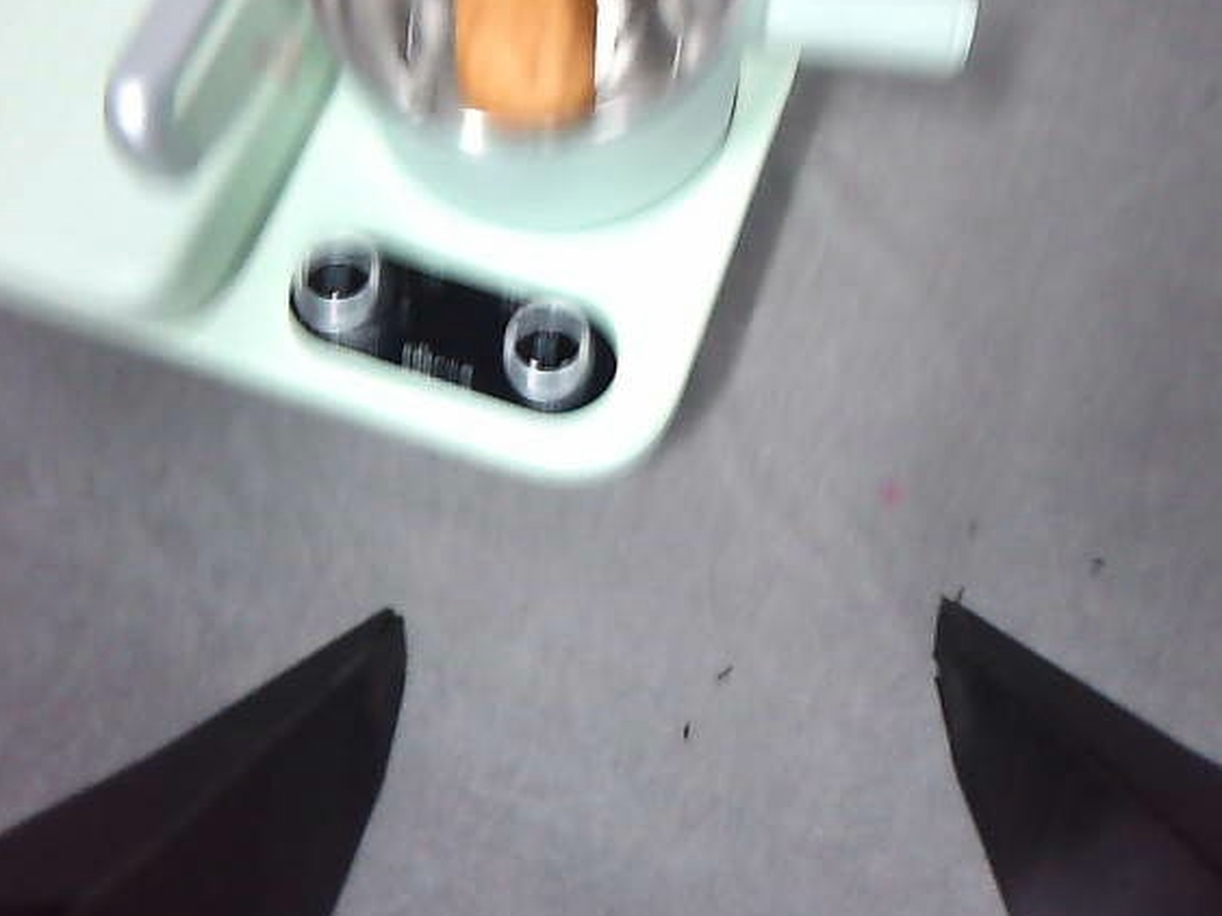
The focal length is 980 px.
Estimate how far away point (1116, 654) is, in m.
0.405
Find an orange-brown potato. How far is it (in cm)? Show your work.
Position in the image: (524, 7)
Edges: (454, 9), (595, 9)
Apparent size = 595 - 454 = 141 px
Real size ≈ 5.0 cm
Distance = focal length * real size / apparent size = 980 * 5.0 / 141 = 34.8 cm
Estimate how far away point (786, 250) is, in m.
0.461
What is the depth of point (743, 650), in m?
0.407
